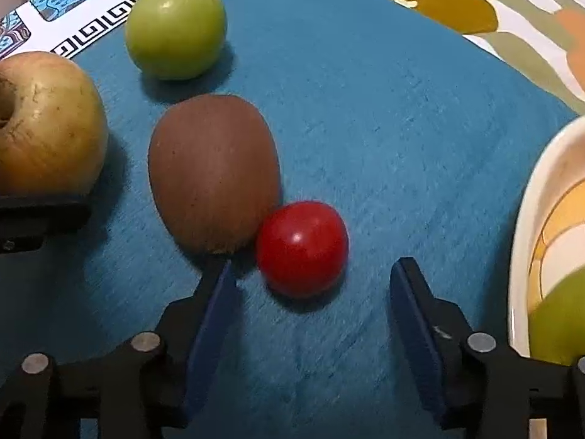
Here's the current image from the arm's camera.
If you average the pixel positions of the brown kiwi and the small red tomato near x=304, y=239, is the result to the right or left of the small red tomato near x=304, y=239?
A: left
B: right
Answer:
A: left
Discarding the one that sits higher in the picture, which of the brown kiwi or the small red tomato near x=304, y=239 is kept?
A: the brown kiwi
B: the small red tomato
Answer:
B: the small red tomato
If the picture were flipped upside down, would the small red tomato near x=304, y=239 be above the brown kiwi?
A: no
B: yes
Answer:
B: yes
When passing the brown kiwi over to the small red tomato near x=304, y=239, does the object travel leftward in the photo?
A: no
B: yes
Answer:
A: no
